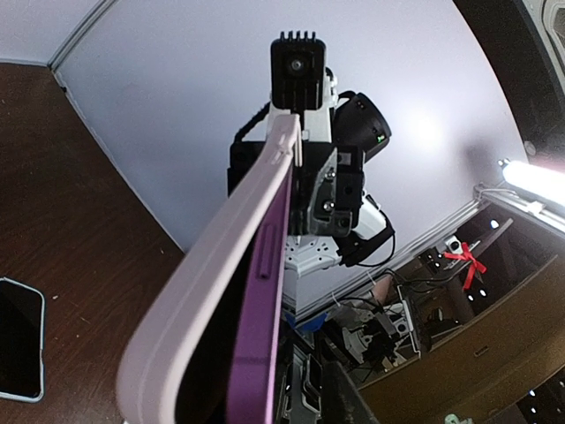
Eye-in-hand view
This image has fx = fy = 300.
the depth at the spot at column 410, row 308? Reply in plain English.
Approximately 26.3 inches.
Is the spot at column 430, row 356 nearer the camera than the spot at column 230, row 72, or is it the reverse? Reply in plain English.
Closer: the spot at column 230, row 72
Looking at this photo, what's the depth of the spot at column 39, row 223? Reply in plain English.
About 14.2 inches.
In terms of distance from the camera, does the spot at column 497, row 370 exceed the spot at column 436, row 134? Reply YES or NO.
YES
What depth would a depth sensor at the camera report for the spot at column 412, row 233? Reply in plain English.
Around 29.5 inches.
